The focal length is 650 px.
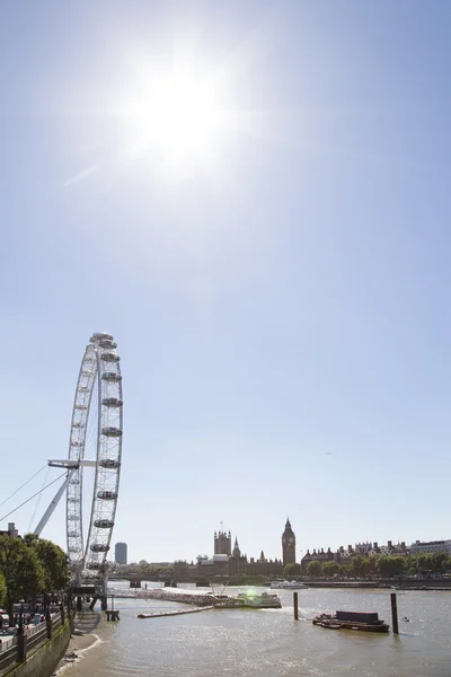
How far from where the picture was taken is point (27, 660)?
108 feet

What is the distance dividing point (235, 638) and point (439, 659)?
23064mm

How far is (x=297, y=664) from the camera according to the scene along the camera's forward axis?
47.2 meters

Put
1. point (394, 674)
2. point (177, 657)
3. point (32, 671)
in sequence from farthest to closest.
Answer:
point (177, 657)
point (394, 674)
point (32, 671)

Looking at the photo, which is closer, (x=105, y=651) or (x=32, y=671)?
(x=32, y=671)

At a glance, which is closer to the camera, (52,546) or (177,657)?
(177,657)

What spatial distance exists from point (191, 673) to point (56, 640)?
9647 millimetres

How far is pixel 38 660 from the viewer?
3625cm

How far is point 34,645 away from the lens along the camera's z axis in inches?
1439

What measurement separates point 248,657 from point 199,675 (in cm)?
886

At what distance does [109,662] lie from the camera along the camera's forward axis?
48.5m

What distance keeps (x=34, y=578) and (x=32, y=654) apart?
21.0 meters

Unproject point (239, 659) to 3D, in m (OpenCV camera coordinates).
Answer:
(1.08, 24.63, 49.88)

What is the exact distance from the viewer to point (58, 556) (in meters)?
73.8

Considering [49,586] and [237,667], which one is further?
[49,586]

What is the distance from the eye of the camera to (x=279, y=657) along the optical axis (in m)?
50.7

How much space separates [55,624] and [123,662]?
607 centimetres

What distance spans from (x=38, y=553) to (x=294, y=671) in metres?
35.9

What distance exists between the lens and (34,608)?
68062mm

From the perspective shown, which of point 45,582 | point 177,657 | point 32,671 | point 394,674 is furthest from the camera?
point 45,582

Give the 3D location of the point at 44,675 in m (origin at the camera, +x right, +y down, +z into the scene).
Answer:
(-10.63, 19.77, 38.16)

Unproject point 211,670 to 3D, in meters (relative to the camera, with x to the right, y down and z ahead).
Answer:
(-0.98, 23.05, 45.09)

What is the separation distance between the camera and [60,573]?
242 ft
